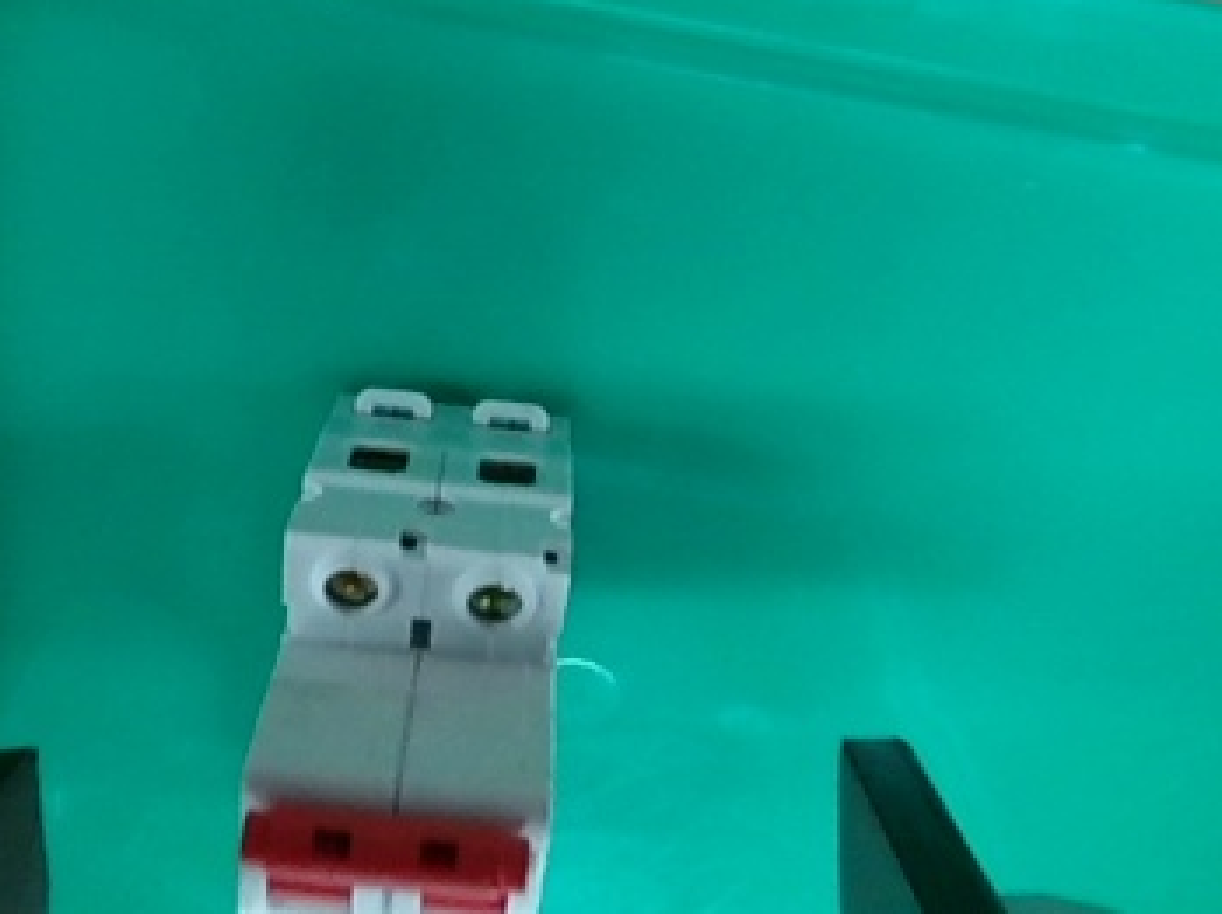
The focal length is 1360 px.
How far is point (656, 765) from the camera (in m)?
0.233
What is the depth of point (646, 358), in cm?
20.4
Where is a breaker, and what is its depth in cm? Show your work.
Position in the image: (400, 758)
Endpoints: (260, 712), (550, 737)
Span in the image = √((550 - 260)² + (737 - 712)²) = 291 px
Actual span ≈ 3.5 cm
Depth = focal length · actual span / span in the image = 1360 · 3.5 / 291 = 16.4 cm
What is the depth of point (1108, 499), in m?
0.211
